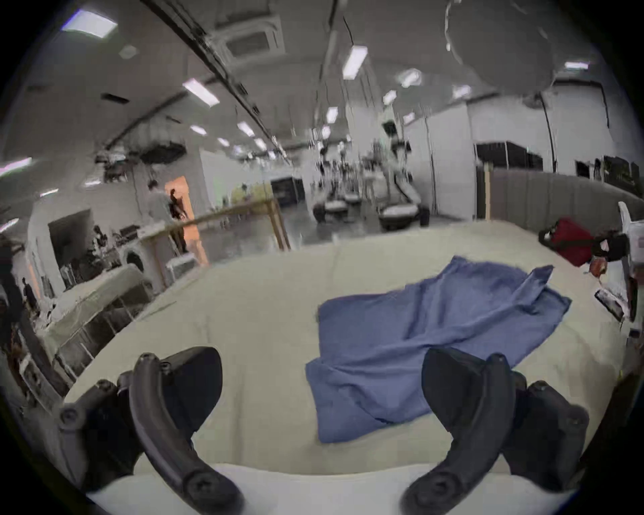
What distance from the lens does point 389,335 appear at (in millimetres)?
344

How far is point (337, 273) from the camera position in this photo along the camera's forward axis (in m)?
0.687

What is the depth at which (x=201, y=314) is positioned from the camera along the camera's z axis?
0.544 meters

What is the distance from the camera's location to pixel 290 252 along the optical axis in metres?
1.024

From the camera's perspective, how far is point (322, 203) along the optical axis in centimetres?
386.8

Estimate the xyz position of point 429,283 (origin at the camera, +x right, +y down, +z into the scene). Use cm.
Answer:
(30.6, 7.3, 48.5)

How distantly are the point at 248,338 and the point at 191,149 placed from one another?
25.103 feet

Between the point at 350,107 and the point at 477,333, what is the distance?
6.544m

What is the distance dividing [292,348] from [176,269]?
4.713 feet

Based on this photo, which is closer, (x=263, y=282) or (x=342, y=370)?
(x=342, y=370)

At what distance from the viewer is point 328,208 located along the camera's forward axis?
12.079 ft

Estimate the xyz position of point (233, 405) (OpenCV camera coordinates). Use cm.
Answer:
(-15.4, 25.6, 24.4)

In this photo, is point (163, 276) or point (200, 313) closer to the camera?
point (200, 313)

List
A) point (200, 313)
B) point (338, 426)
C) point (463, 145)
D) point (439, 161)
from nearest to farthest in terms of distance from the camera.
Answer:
point (338, 426), point (200, 313), point (463, 145), point (439, 161)

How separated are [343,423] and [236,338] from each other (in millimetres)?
331

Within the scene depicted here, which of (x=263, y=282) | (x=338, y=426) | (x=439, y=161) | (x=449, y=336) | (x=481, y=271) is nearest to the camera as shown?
(x=338, y=426)

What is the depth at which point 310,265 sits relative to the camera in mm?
801

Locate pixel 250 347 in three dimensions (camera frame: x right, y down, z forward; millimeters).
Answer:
(-165, 205, 390)

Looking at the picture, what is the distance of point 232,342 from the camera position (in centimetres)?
40.8

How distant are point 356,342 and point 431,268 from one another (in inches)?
16.53

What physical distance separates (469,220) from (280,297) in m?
2.954

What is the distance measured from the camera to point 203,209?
5.842 m

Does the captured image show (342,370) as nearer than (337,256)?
Yes
